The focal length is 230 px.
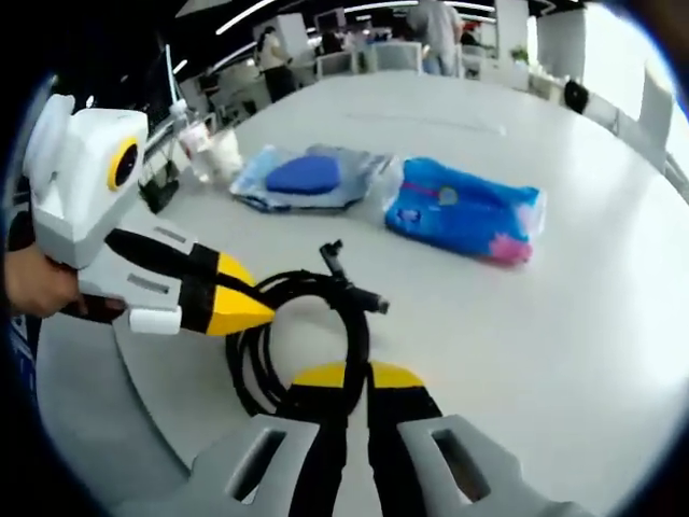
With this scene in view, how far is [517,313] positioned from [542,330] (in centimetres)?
2.7

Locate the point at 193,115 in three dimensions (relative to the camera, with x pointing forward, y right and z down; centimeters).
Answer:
(25.9, -28.2, -25.4)

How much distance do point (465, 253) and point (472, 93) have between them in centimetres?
59.9

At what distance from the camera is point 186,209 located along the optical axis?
320mm

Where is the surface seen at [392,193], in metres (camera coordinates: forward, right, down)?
(0.202, 0.034, -0.063)

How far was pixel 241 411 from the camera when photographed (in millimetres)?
129

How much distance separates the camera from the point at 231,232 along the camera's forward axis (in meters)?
0.246

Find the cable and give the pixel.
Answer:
[265,334]

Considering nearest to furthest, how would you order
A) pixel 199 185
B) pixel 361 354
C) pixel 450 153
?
pixel 361 354, pixel 450 153, pixel 199 185

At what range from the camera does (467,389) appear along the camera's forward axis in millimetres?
117

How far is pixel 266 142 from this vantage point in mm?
400

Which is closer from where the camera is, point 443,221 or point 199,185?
point 443,221

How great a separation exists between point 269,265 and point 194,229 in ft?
0.581

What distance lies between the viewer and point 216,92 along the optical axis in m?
2.921

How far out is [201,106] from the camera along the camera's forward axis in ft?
9.856

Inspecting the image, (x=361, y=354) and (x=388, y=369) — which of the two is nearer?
(x=388, y=369)

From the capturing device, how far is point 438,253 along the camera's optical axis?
0.179m

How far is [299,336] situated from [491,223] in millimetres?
178
